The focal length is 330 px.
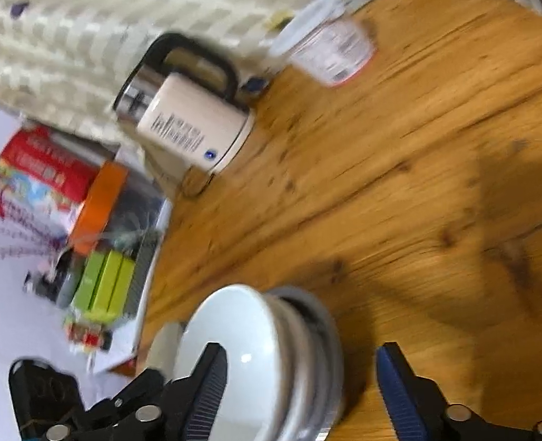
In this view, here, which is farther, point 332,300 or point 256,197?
point 256,197

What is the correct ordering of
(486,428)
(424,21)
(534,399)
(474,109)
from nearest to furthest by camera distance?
(486,428)
(534,399)
(474,109)
(424,21)

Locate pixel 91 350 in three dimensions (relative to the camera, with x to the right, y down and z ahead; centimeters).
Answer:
(-72.0, 47.6, 105.9)

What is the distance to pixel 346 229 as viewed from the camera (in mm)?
257

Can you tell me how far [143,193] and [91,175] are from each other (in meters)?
0.17

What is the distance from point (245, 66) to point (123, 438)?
0.63 meters

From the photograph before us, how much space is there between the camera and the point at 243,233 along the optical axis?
0.40 metres

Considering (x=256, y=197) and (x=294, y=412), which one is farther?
(x=256, y=197)

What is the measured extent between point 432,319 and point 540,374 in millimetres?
73

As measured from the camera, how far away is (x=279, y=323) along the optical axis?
0.17 meters

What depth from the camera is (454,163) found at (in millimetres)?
196

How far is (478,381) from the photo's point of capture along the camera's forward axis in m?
0.12

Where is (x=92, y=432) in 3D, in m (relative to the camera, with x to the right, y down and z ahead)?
(-0.053, 0.057, 0.067)

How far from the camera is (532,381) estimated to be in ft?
0.33

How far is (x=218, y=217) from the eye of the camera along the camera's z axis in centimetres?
49.5

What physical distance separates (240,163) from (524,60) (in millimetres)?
433

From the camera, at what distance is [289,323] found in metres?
0.17

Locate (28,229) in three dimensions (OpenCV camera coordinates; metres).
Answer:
(-0.894, -0.003, 0.951)

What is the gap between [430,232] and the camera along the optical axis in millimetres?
190

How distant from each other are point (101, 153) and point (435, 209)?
93.7 cm

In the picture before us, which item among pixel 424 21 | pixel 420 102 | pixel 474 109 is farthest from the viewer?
pixel 424 21

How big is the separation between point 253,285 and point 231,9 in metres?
0.52

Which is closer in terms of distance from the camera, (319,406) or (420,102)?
(319,406)
